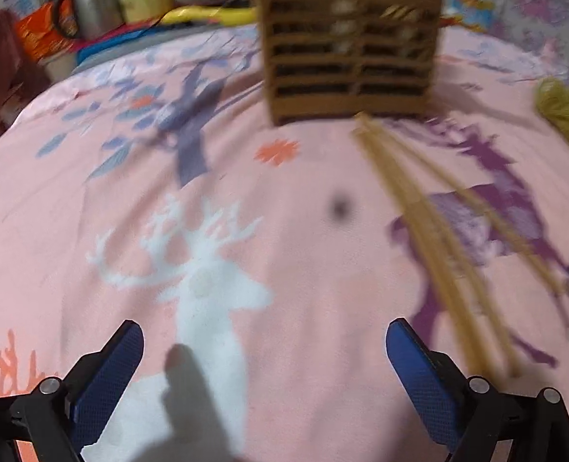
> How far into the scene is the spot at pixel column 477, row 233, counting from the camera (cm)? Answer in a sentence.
Along the camera's viewing axis, the spot at pixel column 477, row 233 is 15.8 centimeters out.
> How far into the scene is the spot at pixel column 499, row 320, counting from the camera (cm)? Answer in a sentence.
Along the camera's viewing axis, the spot at pixel column 499, row 320 is 12.3 centimeters out.
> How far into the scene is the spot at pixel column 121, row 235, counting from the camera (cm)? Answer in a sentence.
Along the camera's viewing axis, the spot at pixel column 121, row 235 is 15.9 centimeters out.
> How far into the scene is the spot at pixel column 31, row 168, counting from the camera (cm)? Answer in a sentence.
Along the camera's viewing axis, the spot at pixel column 31, row 168 is 21.6 centimeters out.
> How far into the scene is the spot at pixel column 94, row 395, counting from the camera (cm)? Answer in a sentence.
Along the camera's viewing axis, the spot at pixel column 94, row 395 is 6.5 centimeters out.
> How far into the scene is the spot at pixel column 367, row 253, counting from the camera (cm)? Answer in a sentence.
Along the camera's viewing axis, the spot at pixel column 367, row 253 is 15.2 centimeters out.
